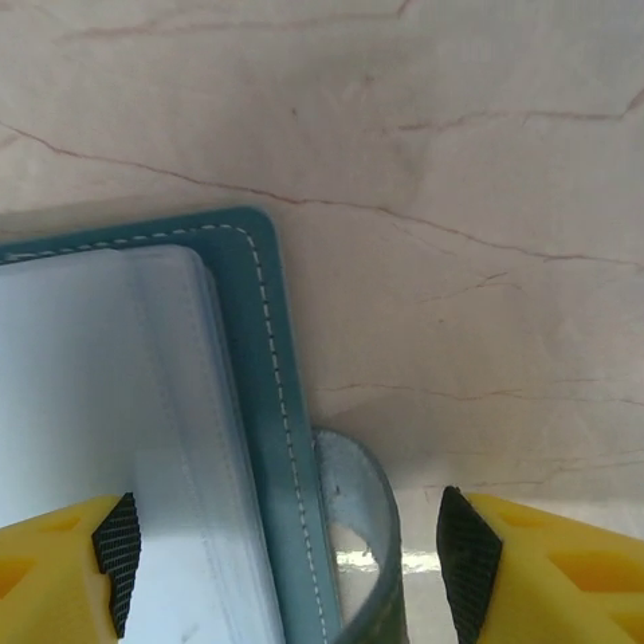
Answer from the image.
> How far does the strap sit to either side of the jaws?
13 millimetres right.
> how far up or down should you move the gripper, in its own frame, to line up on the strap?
2 millimetres up.
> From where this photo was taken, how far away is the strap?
98 millimetres.
